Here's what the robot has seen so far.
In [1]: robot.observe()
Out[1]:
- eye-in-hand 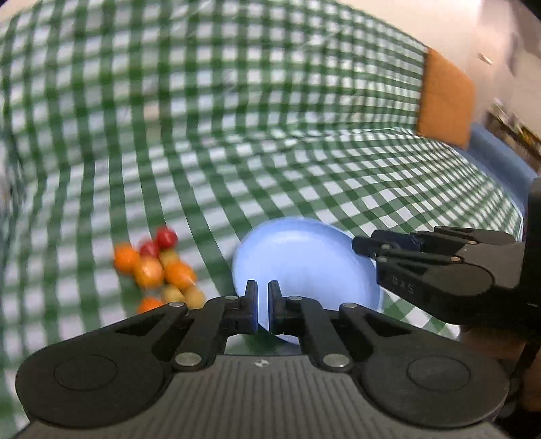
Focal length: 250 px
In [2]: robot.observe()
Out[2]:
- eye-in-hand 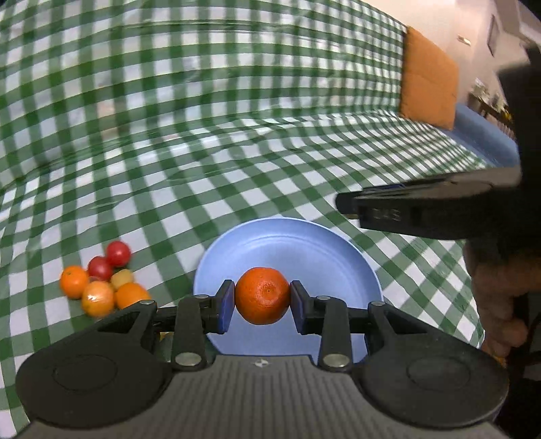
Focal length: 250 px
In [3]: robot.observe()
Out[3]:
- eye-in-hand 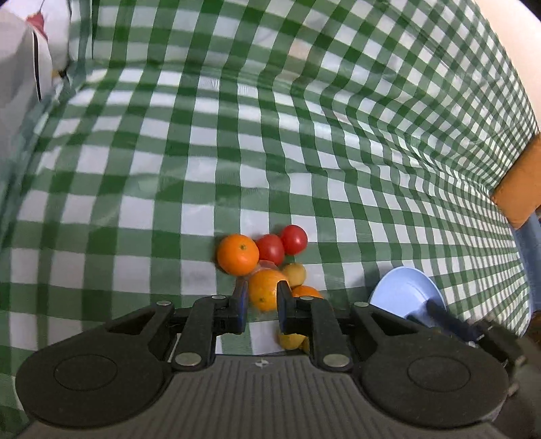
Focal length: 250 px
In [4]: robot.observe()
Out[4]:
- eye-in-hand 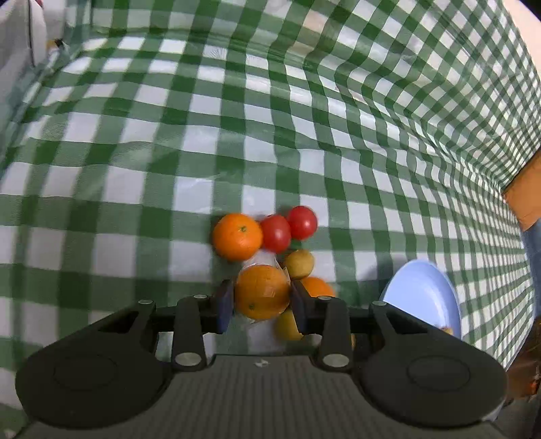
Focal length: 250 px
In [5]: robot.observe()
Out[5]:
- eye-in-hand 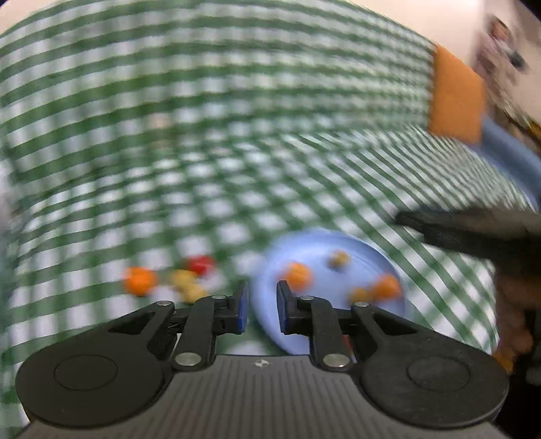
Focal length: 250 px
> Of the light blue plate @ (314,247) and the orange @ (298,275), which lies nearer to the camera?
The orange is in front.
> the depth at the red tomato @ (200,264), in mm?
The depth is 313 mm.
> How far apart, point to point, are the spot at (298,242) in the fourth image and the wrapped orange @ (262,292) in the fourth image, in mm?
113 mm or so.
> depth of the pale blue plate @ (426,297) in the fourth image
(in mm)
Around 278 mm.
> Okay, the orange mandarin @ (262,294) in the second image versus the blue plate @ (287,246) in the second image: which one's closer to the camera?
Looks like the orange mandarin.
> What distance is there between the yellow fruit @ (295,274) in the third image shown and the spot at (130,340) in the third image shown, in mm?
Best guess: 198 mm.
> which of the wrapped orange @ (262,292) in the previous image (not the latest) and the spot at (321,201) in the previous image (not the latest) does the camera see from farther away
The spot at (321,201) in the previous image (not the latest) sits farther back.
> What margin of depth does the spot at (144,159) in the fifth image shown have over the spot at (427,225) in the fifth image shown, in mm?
Something like 328 mm.
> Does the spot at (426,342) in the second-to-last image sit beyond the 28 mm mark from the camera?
yes
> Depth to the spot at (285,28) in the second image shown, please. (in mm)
About 483 mm.
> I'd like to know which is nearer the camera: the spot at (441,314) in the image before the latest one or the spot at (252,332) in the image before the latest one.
Looks like the spot at (252,332) in the image before the latest one.
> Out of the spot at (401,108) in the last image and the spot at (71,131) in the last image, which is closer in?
The spot at (71,131) in the last image is nearer.
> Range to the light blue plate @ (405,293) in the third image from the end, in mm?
Somewhere near 307 mm.
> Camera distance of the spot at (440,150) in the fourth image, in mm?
Maybe 460 mm.
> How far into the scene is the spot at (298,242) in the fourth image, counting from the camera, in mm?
242 mm, roughly.
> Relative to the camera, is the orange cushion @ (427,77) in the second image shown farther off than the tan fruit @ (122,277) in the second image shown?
yes
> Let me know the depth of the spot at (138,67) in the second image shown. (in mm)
Around 372 mm.
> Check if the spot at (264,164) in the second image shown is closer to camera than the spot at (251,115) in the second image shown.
yes
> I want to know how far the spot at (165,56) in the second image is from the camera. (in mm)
390 mm, roughly.
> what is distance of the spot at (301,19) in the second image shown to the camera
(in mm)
The depth is 488 mm.
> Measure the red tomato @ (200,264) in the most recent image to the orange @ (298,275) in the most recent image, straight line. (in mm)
Around 123 mm, point to point.
